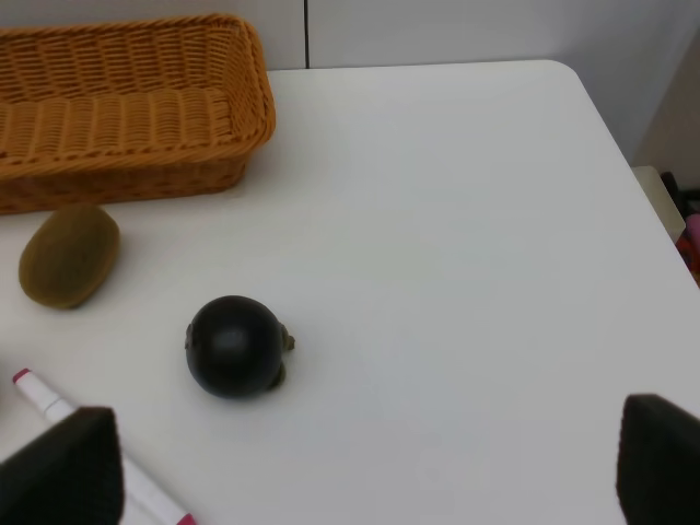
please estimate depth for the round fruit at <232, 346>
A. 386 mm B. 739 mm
A

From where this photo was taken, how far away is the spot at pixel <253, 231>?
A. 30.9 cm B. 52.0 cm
B

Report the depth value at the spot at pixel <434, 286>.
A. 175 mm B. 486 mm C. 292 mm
B

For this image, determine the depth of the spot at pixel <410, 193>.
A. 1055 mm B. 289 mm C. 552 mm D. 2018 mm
C

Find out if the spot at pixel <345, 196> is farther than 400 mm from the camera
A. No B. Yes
B

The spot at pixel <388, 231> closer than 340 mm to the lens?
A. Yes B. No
B

